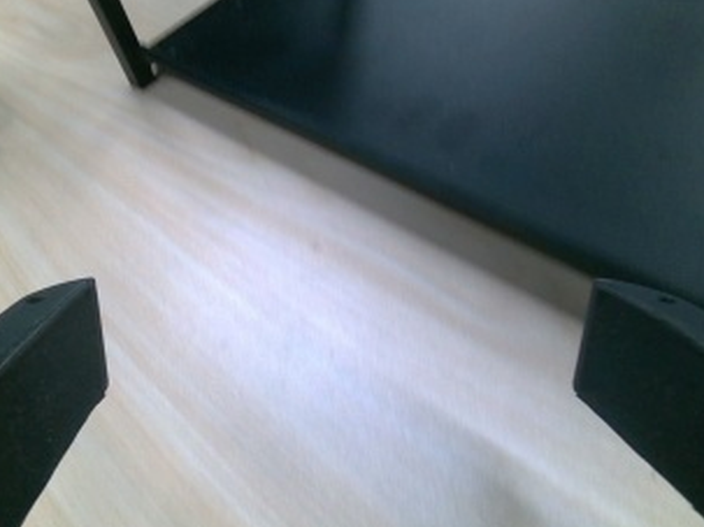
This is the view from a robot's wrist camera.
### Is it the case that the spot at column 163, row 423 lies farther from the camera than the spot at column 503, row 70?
No.

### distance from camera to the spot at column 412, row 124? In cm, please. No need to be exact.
22 cm.

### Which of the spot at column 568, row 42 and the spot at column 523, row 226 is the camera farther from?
The spot at column 568, row 42.

